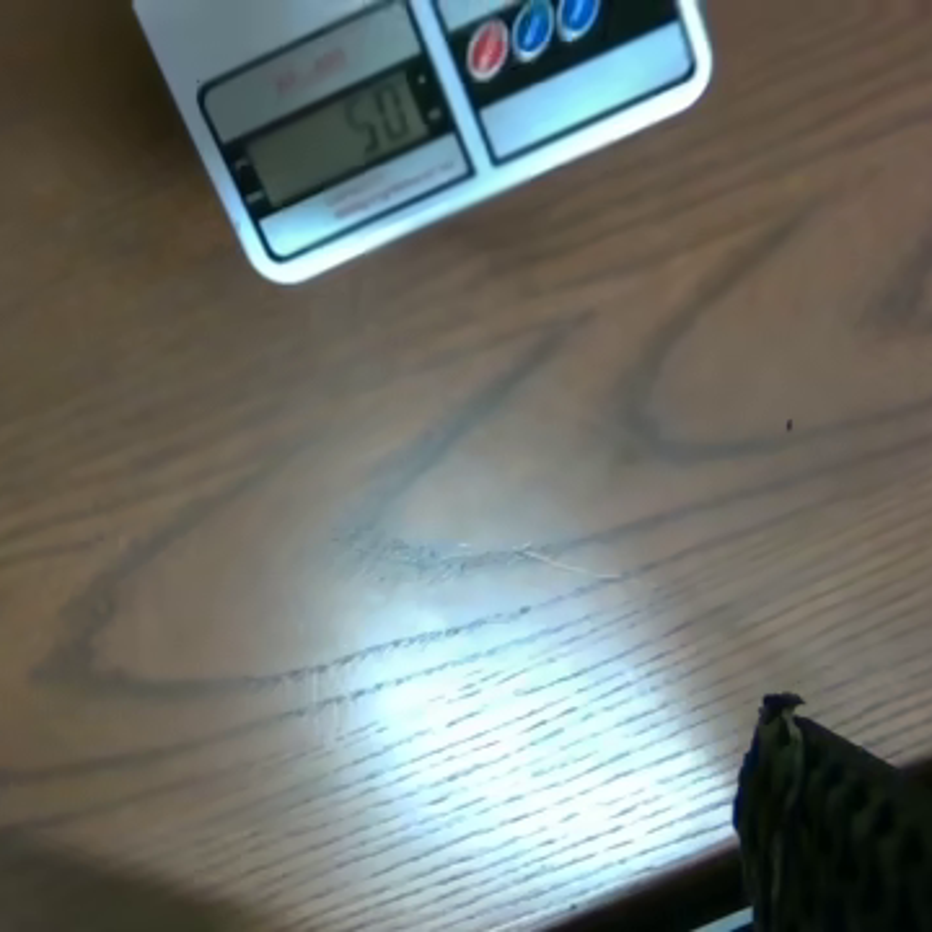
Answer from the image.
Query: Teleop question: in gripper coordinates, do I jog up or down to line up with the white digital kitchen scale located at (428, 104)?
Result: up
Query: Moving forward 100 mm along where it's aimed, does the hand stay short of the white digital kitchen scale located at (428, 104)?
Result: yes
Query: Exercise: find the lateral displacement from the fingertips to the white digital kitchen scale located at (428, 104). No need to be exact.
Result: right 17 mm
